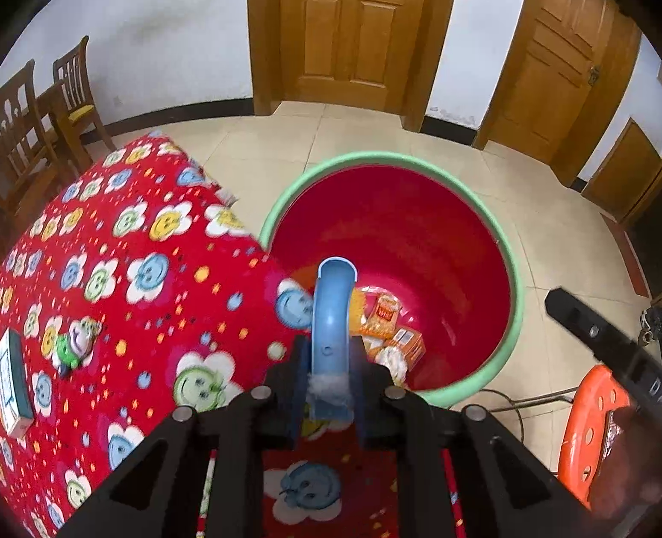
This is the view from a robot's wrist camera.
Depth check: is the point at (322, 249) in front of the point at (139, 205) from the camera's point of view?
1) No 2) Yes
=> 1) No
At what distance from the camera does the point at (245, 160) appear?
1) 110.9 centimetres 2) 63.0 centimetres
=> 1) 110.9 centimetres
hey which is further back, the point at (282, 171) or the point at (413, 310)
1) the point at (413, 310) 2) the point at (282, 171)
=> 2) the point at (282, 171)
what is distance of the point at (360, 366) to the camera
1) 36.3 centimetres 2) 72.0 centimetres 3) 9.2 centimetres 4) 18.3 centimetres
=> 3) 9.2 centimetres
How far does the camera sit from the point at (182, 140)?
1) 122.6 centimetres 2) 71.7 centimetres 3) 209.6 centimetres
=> 1) 122.6 centimetres
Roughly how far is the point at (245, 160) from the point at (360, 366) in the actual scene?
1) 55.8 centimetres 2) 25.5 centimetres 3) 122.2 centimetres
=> 3) 122.2 centimetres
